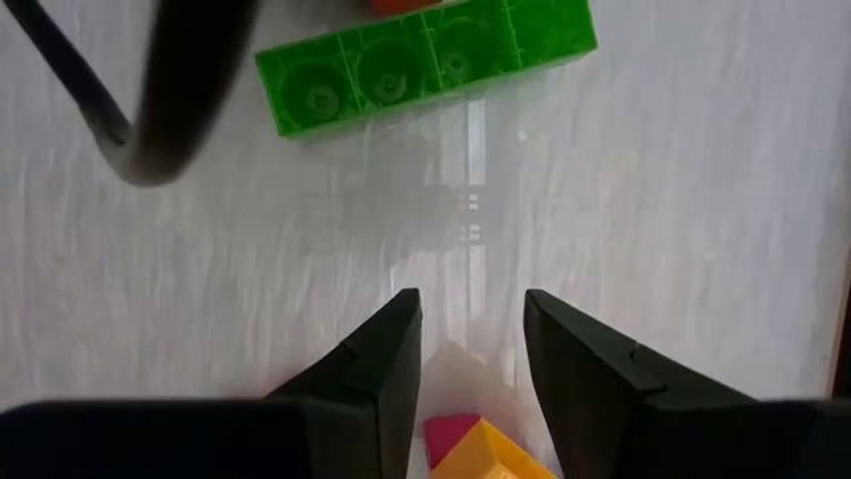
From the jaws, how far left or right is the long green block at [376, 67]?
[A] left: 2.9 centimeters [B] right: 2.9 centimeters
A
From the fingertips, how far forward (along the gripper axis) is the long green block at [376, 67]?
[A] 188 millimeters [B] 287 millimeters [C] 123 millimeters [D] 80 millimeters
D
